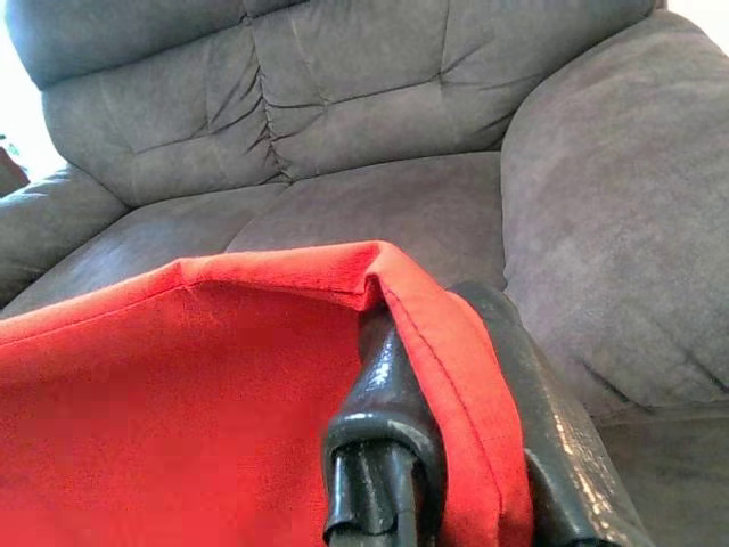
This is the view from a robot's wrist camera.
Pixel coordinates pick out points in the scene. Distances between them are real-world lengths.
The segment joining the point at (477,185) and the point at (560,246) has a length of 30.5cm.
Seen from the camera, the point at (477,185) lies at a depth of 66.2cm.
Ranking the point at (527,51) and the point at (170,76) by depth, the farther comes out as the point at (170,76).
